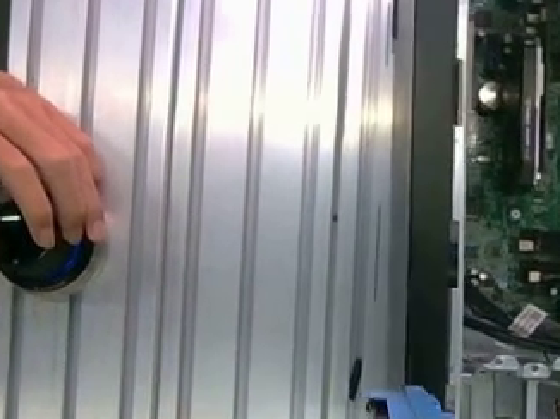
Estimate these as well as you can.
**Question:** So how far away from us is point (145,261) in this picture?
**Answer:** approximately 0.499 meters

**Question:** Work out how far point (298,268) is from the camera's viewpoint.
**Answer:** approximately 0.488 meters

**Question:** Give me the direct distance from point (145,261) to point (353,225).
**Answer:** approximately 0.149 meters

**Question:** Estimate the distance that separates point (263,301) and point (18,7).
**Answer:** approximately 0.274 meters

**Question:** If you stretched a string from point (425,318) straight to point (298,268), how long would it be?
**Answer:** approximately 0.194 meters

**Question:** Is point (425,318) at less than 0.6 meters from the camera? Reply YES or NO.
**Answer:** YES

**Question:** Find the distance between point (263,301) and the camera.
**Answer:** approximately 0.486 meters

**Question:** depth from camera for point (140,244)
**Answer:** approximately 0.504 meters

